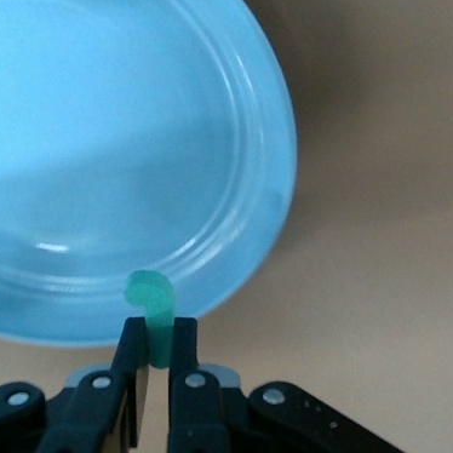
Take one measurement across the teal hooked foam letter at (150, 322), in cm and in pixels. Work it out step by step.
Real size ≈ 3.1 cm
Opposite edges: (150, 270), (150, 363)
Size in pixels = 363 - 270 = 93 px
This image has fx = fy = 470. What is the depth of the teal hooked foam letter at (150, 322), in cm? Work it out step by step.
Distance from the camera = focal length × real size / size in pixels = 470 × 3.1 / 93 = 15.7 cm
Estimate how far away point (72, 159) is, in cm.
19.2
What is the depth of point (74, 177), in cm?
19.6
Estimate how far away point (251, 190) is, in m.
0.18
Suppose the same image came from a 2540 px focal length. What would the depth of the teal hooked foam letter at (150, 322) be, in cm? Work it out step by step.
Distance from the camera = focal length × real size / size in pixels = 2540 × 3.1 / 93 = 84.7 cm
